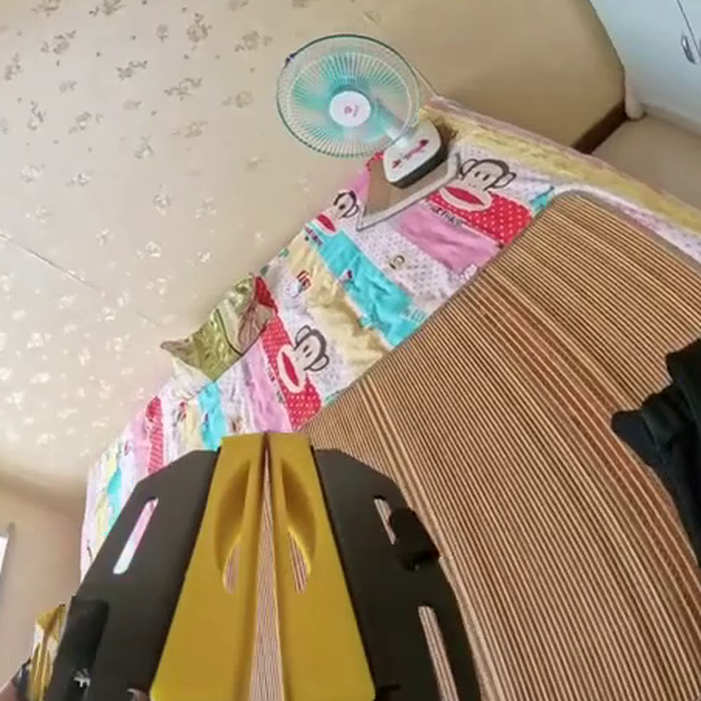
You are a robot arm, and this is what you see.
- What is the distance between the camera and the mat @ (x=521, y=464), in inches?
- 33.2 in.
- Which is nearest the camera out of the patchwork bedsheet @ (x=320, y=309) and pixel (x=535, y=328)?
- Pixel (x=535, y=328).
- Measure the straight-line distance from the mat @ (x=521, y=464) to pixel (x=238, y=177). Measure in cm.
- 155.4 cm.
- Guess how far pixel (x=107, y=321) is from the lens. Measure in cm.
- 193.8 cm.
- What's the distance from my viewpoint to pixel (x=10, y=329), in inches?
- 69.6 in.
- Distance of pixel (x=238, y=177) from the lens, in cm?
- 176.9 cm.
